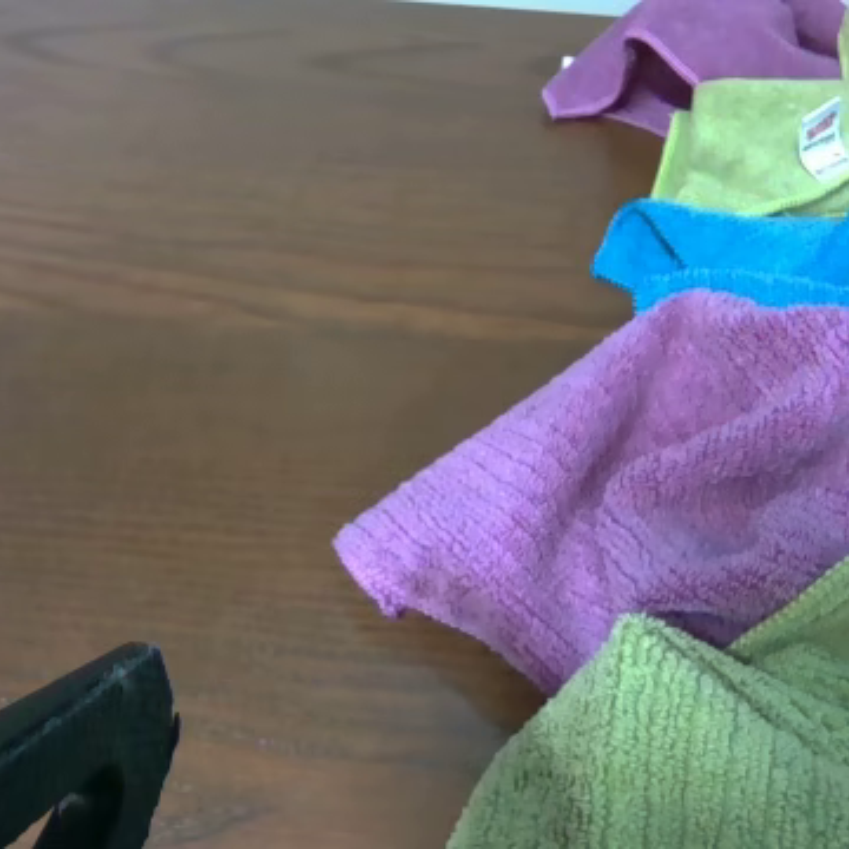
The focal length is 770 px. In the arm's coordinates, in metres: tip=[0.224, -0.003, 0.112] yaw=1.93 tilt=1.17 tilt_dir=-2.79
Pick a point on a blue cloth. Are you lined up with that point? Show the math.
Blue cloth: pixel (798, 246)
Spot straight below the gripper: below the image
Gap right in the image ≈ 0.114 m
Gap up in the image ≈ 0.238 m
Image right, in the arm's axes = (cos(yaw), sin(yaw)) = (cos(1.93), sin(1.93)) = (-0.352, 0.936)
Image up, in the arm's axes = (-sin(yaw), cos(yaw)) = (-0.936, -0.352)
Move = gap right × image right + gap up × image up = 0.114 × (-0.352, 0.936) + 0.238 × (-0.936, -0.352) = (-0.263, 0.023) m
Goal = tip + move = (0.224, -0.003) + (-0.263, 0.023) = (-0.039, 0.020) m
Length of the move = √((-0.263)² + 0.023²) = 0.264 m
Lined up (within 0.02 m)? 0.264 ≥ 0.02, so no
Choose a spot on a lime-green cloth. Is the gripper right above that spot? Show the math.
Lime-green cloth: pixel (845, 711)
Spot straight below the gripper: below the image
Gap right in the image ≈ 0.074 m
Gap up in the image ≈ 0.031 m
Image right, in the arm's axes = (cos(yaw), sin(yaw)) = (cos(1.93), sin(1.93)) = (-0.352, 0.936)
Image up, in the arm's axes = (-sin(yaw), cos(yaw)) = (-0.936, -0.352)
Move = gap right × image right + gap up × image up = 0.074 × (-0.352, 0.936) + 0.031 × (-0.936, -0.352) = (-0.055, 0.058) m
Goal = tip + move = (0.224, -0.003) + (-0.055, 0.058) = (0.169, 0.055) m
Length of the move = √((-0.055)² + 0.058²) = 0.080 m
Lined up (within 0.02 m)? 0.080 ≥ 0.02, so no
